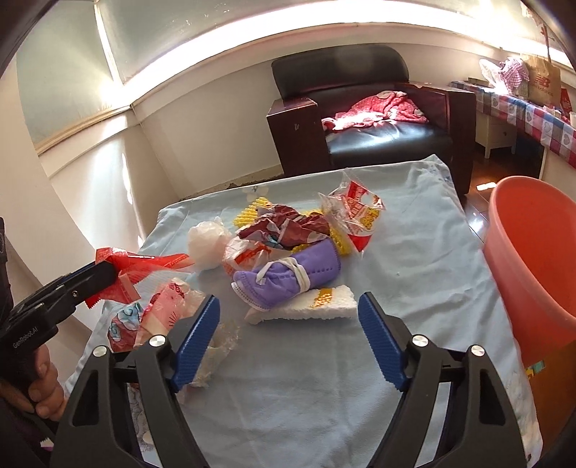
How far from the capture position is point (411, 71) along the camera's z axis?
3.437 ft

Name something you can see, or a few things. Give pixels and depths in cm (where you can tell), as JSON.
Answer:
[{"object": "light blue cloth", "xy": [413, 252], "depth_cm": 20.1}, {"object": "white tissue", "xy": [323, 307], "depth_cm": 16.8}, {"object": "clear printed wrapper", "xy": [359, 211]}, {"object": "pink basin", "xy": [532, 252]}, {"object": "purple face mask", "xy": [288, 277], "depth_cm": 18.1}, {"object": "white bag ball", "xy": [207, 244], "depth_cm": 24.0}]

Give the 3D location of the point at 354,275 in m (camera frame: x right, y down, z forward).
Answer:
(0.063, 0.037, 0.205)

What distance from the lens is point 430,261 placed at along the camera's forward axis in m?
0.185

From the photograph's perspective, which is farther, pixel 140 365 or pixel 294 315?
pixel 294 315

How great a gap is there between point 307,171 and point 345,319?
0.721 m

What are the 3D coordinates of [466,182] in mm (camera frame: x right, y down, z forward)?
(875, -270, 806)

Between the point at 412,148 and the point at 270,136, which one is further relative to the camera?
the point at 270,136

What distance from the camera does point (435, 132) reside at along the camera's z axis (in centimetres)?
71.5

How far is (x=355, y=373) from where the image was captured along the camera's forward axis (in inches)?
5.37

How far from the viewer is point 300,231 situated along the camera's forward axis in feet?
0.708

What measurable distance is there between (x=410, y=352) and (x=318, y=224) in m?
0.166

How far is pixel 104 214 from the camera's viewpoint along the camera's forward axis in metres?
0.887

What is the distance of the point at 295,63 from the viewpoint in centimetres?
97.7

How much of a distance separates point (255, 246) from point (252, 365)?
0.111 metres

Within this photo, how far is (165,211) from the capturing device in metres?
0.427

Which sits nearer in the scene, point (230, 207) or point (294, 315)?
point (294, 315)

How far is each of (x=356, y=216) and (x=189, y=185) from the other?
1.712 metres
